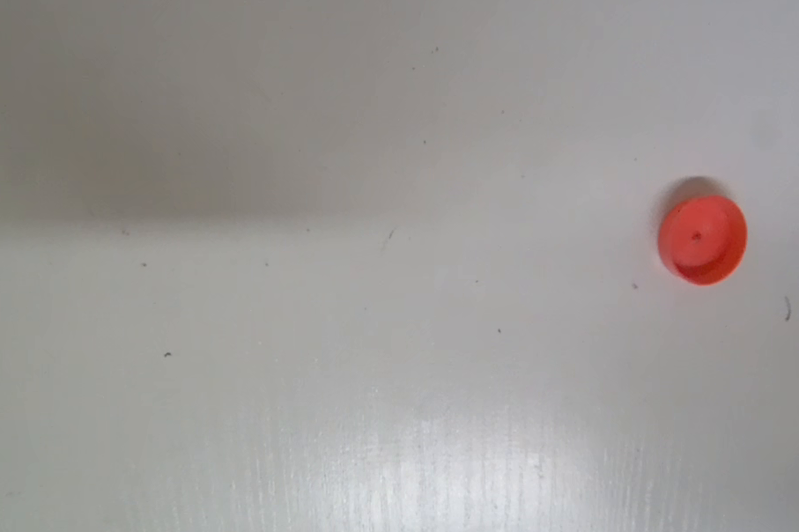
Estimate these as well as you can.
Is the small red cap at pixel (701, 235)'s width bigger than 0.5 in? yes
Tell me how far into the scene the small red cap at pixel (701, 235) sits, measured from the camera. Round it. 7 in
